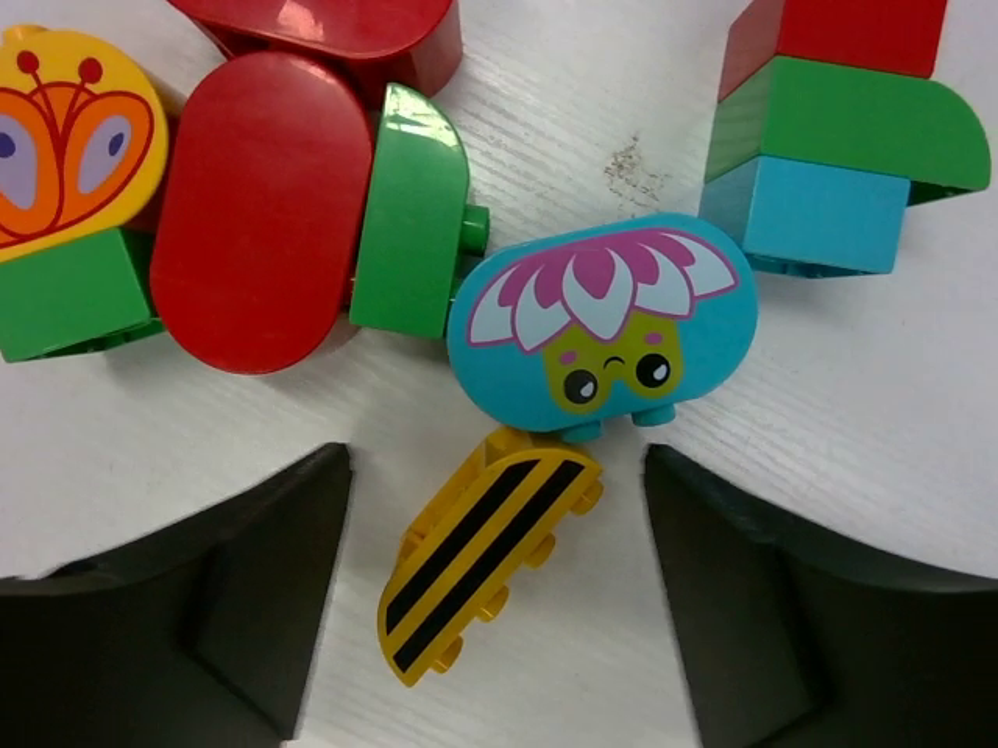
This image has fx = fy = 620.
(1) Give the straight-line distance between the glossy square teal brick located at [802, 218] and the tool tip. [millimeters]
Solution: 84
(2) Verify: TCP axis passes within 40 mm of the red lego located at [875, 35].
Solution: no
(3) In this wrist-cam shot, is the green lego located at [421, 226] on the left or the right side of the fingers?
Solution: left
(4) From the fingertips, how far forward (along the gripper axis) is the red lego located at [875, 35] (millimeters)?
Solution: 44
